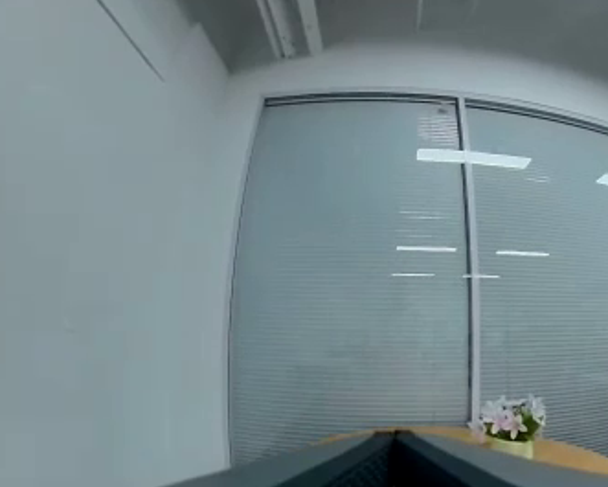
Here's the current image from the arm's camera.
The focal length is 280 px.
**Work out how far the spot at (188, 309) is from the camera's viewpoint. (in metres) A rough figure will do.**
1.2 m, roughly.

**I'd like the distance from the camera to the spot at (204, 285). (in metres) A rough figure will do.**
Roughly 1.3 m from the viewpoint.

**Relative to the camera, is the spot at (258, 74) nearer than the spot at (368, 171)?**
no

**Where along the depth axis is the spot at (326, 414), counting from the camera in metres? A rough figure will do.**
It's roughly 1.0 m from the lens.

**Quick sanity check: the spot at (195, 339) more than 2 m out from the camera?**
no

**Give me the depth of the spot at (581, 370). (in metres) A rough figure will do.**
Maybe 0.7 m.

